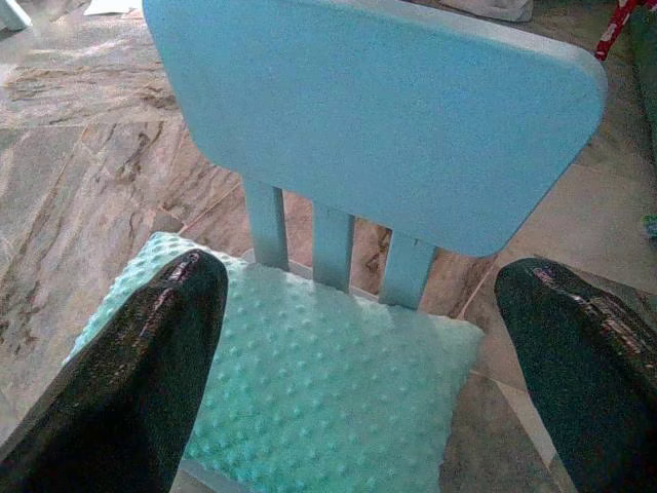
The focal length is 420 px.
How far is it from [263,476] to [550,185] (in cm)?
33.8

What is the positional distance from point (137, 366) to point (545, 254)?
38.44 inches

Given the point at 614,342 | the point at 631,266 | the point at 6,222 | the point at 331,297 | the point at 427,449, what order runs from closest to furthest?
the point at 614,342, the point at 427,449, the point at 331,297, the point at 631,266, the point at 6,222

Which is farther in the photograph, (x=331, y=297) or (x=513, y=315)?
(x=331, y=297)

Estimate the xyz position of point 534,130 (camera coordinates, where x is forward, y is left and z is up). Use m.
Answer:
(0.257, -0.128, 0.071)

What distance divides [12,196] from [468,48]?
124.7cm

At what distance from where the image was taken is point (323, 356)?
1.319ft

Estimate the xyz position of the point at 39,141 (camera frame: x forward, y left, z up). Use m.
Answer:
(1.207, 0.843, 0.305)

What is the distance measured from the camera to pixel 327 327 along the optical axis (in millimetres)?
420

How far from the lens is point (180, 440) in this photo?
77 mm

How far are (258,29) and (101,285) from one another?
2.680ft

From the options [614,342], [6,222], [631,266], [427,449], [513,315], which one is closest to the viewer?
[614,342]

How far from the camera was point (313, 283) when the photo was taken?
1.548ft

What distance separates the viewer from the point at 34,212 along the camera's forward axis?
3.467ft

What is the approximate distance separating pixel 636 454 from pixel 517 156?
0.793 ft

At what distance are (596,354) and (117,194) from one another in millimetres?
1171

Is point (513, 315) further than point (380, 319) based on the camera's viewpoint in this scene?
No

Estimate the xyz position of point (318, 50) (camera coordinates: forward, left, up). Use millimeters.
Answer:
(286, 7, 135)

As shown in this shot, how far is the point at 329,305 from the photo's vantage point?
17.35 inches

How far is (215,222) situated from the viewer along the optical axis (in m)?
1.00

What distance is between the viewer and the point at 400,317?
43.8 cm

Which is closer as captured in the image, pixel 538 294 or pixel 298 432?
pixel 538 294

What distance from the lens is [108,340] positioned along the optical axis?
0.07m
